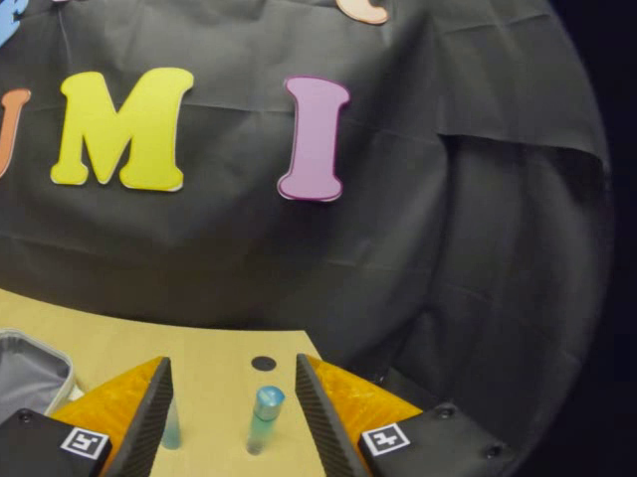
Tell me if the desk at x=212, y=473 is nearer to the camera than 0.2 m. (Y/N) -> N.
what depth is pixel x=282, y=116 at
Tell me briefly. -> About 0.728 m from the camera.
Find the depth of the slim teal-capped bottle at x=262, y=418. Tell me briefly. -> Roughly 0.357 m.
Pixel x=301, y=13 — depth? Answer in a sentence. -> Its depth is about 0.703 m.
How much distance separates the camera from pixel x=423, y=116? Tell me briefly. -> Close to 0.882 m.
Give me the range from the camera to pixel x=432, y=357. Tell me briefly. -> 0.942 m.
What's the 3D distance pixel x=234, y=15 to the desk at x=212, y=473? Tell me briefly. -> Roughly 1.109 m in a straight line.
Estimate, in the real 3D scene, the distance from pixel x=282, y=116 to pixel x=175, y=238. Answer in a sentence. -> They're about 0.415 m apart.
